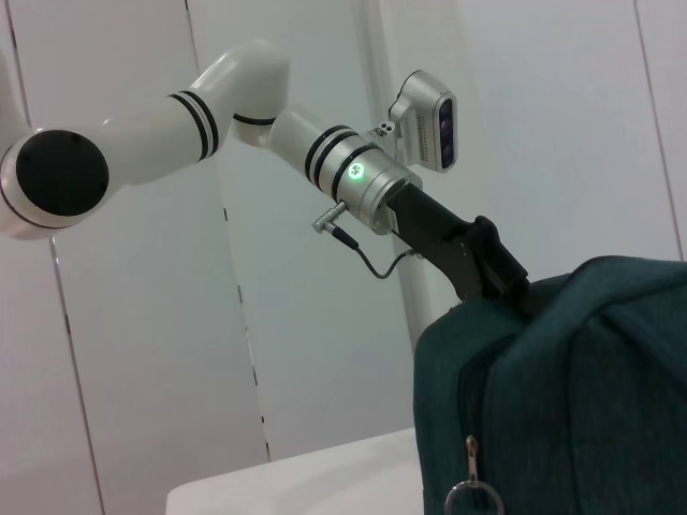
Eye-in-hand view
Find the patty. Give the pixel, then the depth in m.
No patty in this image
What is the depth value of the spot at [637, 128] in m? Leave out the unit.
0.68
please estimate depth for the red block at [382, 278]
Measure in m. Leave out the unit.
Not in this picture
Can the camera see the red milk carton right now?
No
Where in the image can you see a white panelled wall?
[302, 366]
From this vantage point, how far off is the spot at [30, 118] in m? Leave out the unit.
1.33
